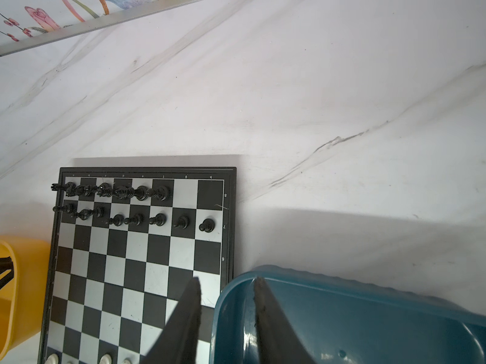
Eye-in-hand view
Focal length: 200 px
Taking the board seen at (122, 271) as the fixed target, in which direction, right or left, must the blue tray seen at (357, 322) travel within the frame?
Left
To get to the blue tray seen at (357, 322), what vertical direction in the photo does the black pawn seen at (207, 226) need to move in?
Down
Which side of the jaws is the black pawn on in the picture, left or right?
Left
